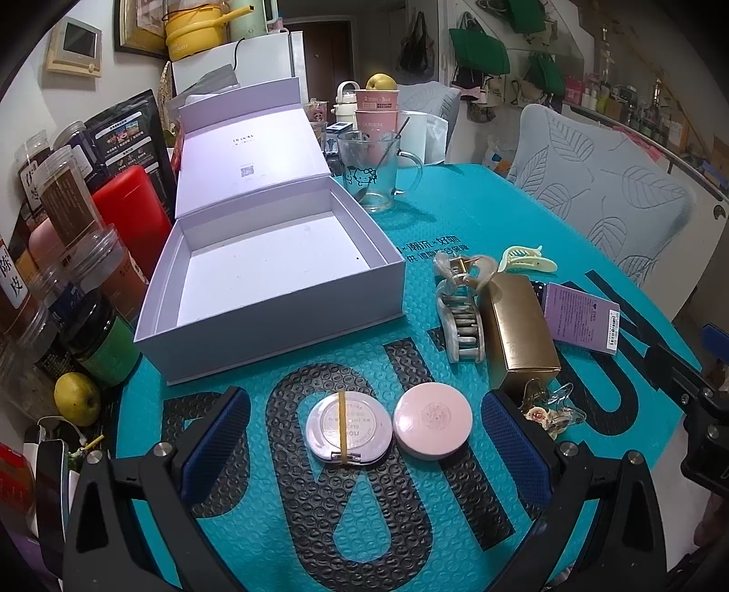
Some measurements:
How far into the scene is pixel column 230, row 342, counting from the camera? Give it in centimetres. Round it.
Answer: 19
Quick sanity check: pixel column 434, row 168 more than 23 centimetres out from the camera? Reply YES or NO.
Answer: YES
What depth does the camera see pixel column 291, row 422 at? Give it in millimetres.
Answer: 178
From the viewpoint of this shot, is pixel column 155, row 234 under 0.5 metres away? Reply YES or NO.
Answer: YES
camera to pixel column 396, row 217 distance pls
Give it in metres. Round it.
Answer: 0.36
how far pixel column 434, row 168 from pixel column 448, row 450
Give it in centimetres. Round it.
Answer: 50
